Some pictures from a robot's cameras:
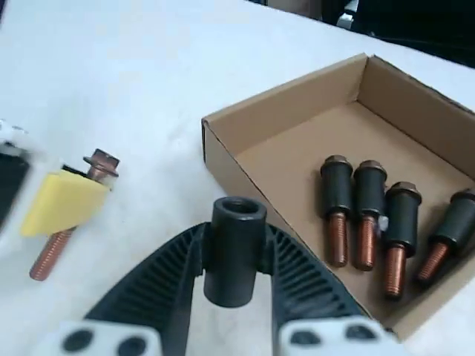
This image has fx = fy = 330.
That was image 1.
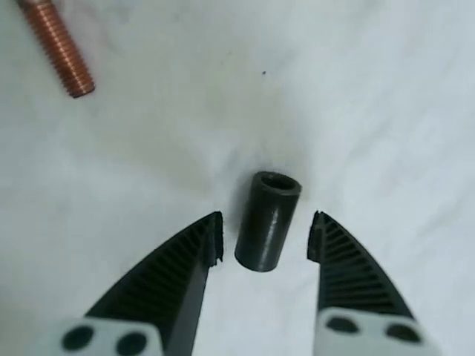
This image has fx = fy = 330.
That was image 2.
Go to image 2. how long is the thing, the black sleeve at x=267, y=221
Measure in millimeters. It measures roughly 41 millimeters.
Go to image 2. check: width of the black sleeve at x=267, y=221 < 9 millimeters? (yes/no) no
